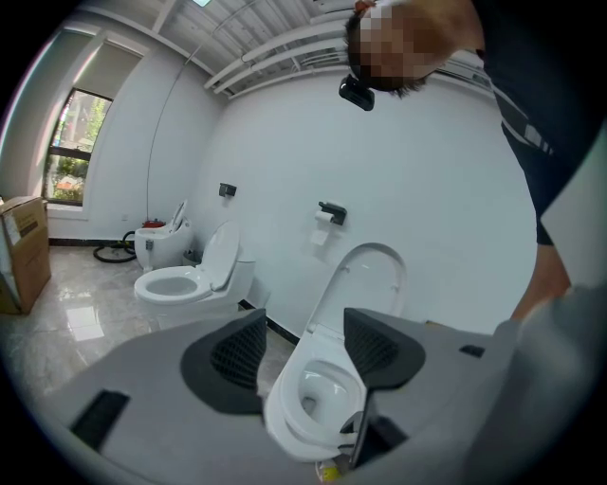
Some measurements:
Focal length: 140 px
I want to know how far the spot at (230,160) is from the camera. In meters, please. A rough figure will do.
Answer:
1.45 meters or so.
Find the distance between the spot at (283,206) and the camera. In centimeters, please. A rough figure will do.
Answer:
Roughly 109 centimeters from the viewpoint.
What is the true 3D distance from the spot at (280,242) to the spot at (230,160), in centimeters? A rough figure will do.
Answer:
Approximately 122 centimeters.
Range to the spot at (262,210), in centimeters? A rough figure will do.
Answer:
The spot at (262,210) sits about 119 centimeters away.
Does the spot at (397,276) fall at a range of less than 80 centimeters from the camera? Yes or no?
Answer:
Yes
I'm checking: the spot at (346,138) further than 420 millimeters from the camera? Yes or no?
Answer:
Yes
